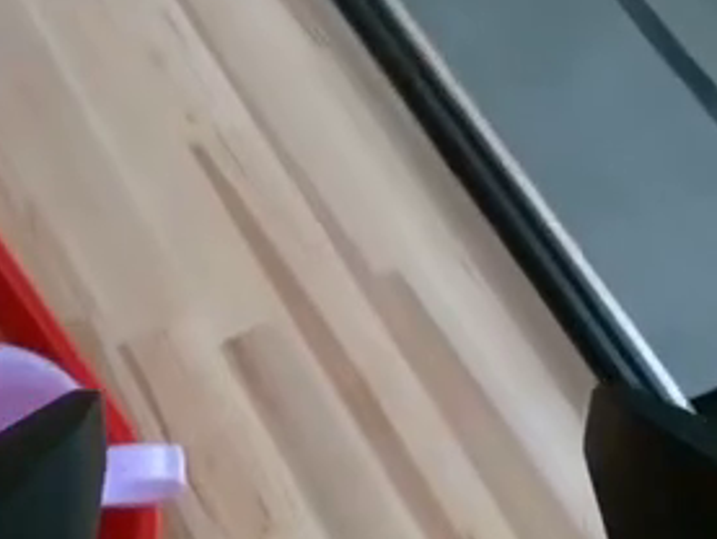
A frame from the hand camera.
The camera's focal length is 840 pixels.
Input: Point 63,498 is how far from point 614,107 (millimetres)? A rough figure will do.
Output: 1831 millimeters.
Input: Tell me how far into the scene point 705,161 sits, measured from the camera. Report lengths in millimetres. A rough figure will do.
Output: 1805 millimeters.
Input: Camera distance of point 301,104 (millimetres)? A rough figure will do.
Output: 504 millimeters.
Input: Point 635,449 vs point 355,454, which is nearer the lens?
Output: Point 635,449.
Input: Quick one: depth of point 84,351 (millimetres)? A rough figure will do.
Output: 403 millimeters.
